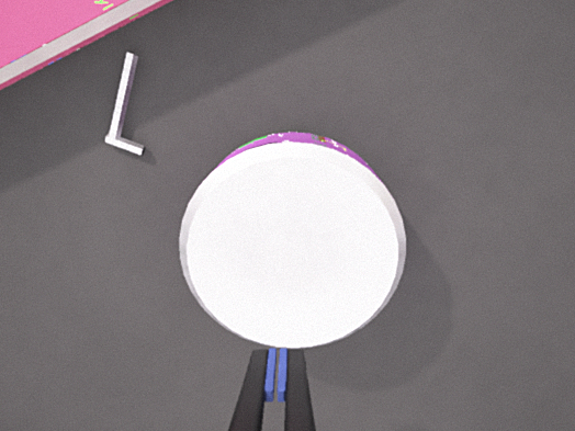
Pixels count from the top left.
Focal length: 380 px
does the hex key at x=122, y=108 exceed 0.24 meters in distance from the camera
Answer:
nope
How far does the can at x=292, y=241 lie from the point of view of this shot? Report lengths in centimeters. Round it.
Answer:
I'd say 14 centimeters.
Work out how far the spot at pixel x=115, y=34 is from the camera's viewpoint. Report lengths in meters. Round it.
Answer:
About 0.15 meters.
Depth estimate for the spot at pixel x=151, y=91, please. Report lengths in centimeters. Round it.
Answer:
I'd say 15 centimeters.
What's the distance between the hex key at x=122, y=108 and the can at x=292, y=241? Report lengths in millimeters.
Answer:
Close to 87 millimeters.
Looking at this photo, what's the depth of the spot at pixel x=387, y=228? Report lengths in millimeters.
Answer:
132 millimeters from the camera.
